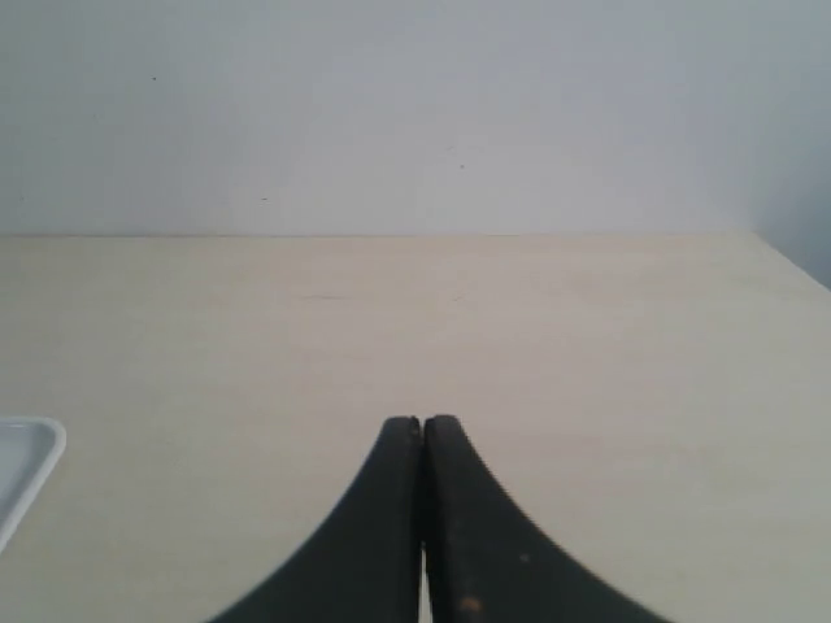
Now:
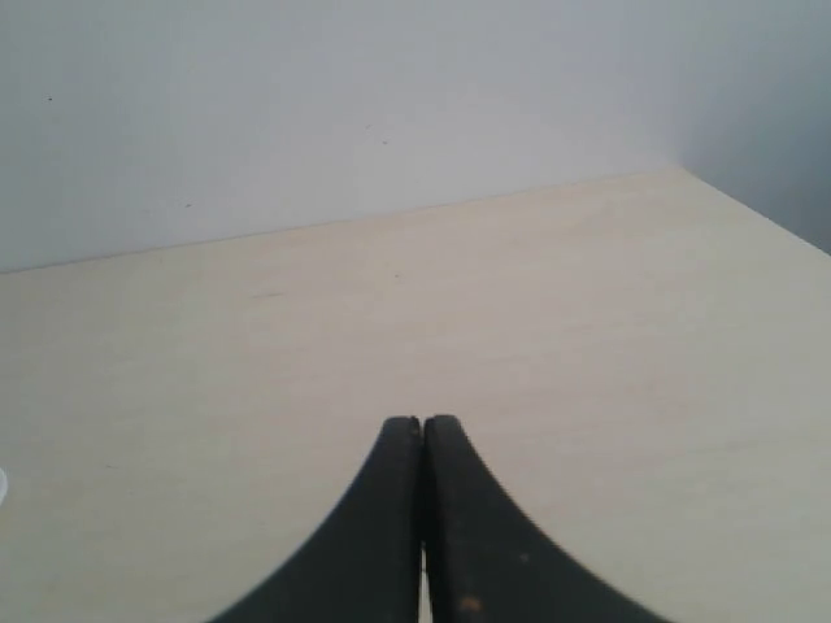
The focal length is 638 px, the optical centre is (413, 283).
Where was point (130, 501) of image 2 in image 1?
[179, 480]
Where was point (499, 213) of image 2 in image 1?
[561, 250]
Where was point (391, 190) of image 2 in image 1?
[457, 212]
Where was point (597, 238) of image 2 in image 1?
[661, 290]
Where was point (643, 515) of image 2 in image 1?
[689, 580]
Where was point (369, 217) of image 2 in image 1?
[431, 235]
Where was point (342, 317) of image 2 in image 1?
[397, 330]
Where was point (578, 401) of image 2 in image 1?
[630, 453]
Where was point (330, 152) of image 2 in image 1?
[404, 167]
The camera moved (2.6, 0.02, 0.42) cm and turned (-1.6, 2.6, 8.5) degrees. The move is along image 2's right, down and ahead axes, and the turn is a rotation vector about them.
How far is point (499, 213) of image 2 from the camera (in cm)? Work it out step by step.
Match in image 1: (561, 250)
Lens distortion: small
With the camera's turn undone = (561, 250) rotated by (1.6, -2.6, -8.5) degrees = (523, 213)
Disparity in x = 523 - 499 = 24 px
Pixels from centre = 523 - 413 = 110 px
Depth = (focal length * move right - pixels from centre * move ahead) / disparity = (638 * 2.6 - 110 * 0.42) / 24 = (1658.8 - 46.2) / 24 = 1612.6 / 24 = 67.2 cm
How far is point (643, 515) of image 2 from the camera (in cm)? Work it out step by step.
Match in image 1: (689, 580)
Lens distortion: small
With the camera's turn undone = (689, 580) rotated by (1.6, -2.6, -8.5) degrees = (690, 513)
Disparity in x = 690 - 643 = 47 px
Pixels from centre = 690 - 413 = 277 px
Depth = (focal length * move right - pixels from centre * move ahead) / disparity = (638 * 2.6 - 277 * 0.42) / 47 = (1658.8 - 116.34) / 47 = 1542.46 / 47 = 32.8 cm
